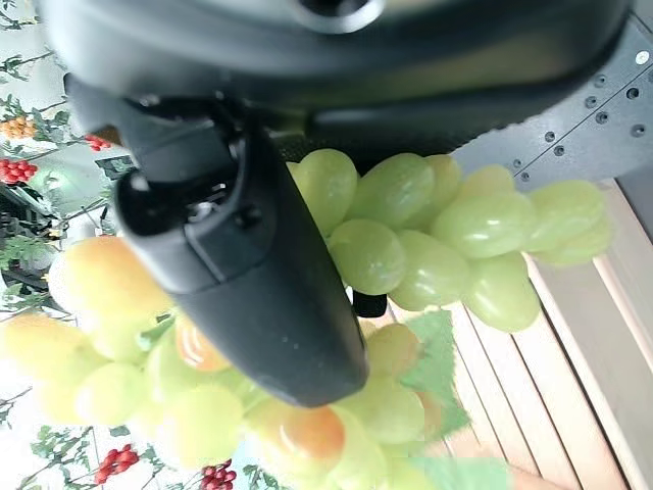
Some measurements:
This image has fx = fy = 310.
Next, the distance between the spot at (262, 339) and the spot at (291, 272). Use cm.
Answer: 1.7 cm.
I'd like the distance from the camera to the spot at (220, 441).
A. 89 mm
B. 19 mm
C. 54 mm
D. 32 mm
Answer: A
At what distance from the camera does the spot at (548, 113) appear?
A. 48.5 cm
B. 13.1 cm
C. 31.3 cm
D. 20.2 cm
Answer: C
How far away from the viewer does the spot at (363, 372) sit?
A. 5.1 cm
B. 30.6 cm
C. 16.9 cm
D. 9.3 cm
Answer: D
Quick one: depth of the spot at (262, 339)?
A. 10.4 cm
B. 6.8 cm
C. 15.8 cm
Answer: B
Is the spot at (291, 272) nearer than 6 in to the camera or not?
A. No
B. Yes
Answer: B
